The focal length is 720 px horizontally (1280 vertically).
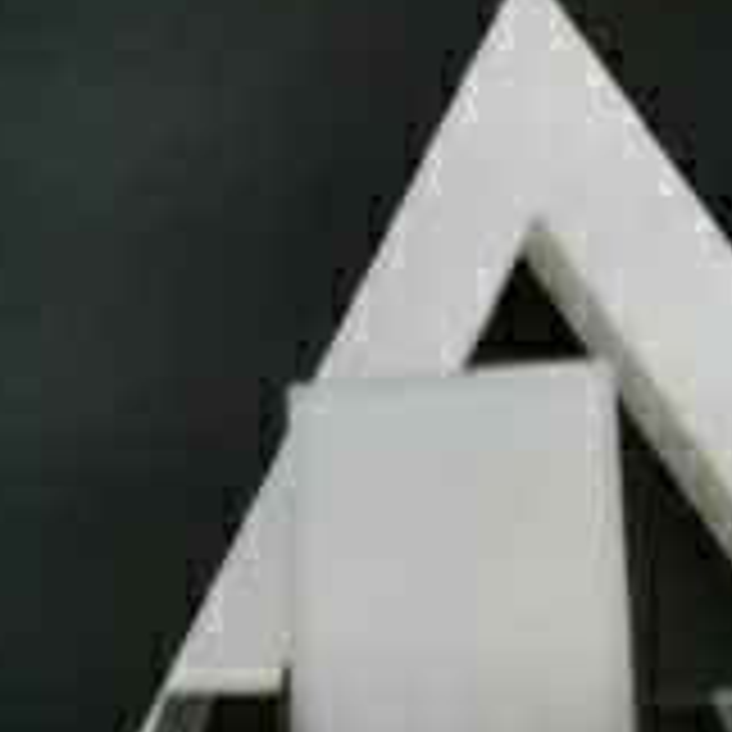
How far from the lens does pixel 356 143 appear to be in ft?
0.558

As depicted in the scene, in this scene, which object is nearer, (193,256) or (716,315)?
(716,315)

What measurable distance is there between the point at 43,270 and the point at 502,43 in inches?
4.46

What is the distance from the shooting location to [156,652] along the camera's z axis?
0.170 m

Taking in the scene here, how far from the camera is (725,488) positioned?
0.423 feet

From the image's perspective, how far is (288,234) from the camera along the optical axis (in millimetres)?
171

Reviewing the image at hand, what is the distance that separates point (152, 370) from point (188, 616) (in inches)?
1.32

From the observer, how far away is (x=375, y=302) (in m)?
0.137

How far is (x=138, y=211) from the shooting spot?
0.577 feet

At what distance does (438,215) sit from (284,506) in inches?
1.69

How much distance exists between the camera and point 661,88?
16.1 cm

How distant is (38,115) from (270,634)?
97mm

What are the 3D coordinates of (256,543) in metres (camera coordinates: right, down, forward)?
(-0.021, 0.019, 0.137)

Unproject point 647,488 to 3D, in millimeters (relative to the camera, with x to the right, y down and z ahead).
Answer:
(63, 16, 158)

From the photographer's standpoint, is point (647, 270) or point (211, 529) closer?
point (647, 270)

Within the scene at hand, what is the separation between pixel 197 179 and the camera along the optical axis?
17.4cm

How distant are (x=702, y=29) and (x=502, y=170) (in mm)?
62

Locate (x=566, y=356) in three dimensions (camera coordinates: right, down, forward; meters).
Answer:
(0.045, -0.001, 0.160)

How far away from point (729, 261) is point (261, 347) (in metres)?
0.101

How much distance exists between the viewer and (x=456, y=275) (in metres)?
0.135

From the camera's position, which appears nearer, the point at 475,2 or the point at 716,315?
the point at 716,315
